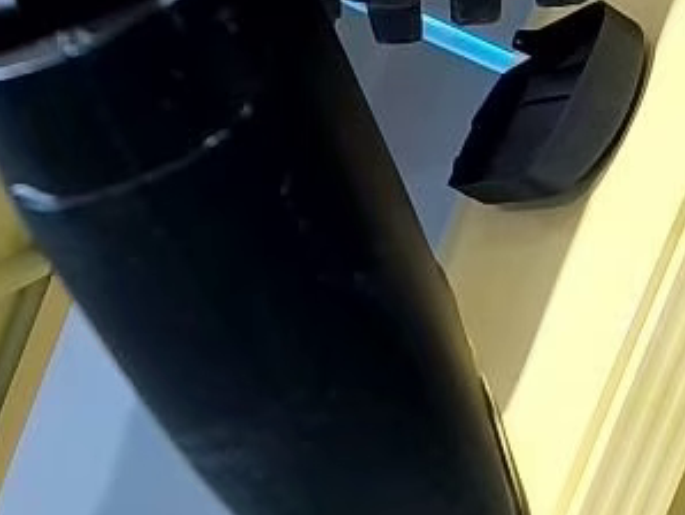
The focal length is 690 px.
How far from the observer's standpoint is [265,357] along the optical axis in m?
0.083

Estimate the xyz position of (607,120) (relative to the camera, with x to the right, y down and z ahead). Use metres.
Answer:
(0.159, -0.083, 0.398)

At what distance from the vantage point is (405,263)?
0.090 metres

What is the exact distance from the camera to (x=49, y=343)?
0.781 metres

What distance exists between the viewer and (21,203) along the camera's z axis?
64 mm

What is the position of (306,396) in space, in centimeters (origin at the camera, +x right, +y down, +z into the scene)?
(-0.4, 1.7, 8.9)

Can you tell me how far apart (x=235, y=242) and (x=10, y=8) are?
0.027 metres

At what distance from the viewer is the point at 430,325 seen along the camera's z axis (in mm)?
95

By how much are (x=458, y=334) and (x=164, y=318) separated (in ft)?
0.146

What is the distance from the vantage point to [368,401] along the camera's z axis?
0.093 meters

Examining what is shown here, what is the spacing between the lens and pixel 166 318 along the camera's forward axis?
7.6cm

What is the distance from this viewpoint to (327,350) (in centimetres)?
8.6

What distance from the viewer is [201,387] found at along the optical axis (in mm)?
84

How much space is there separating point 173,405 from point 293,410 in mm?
14

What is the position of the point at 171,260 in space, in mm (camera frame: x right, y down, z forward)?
(-16, 0, 67)
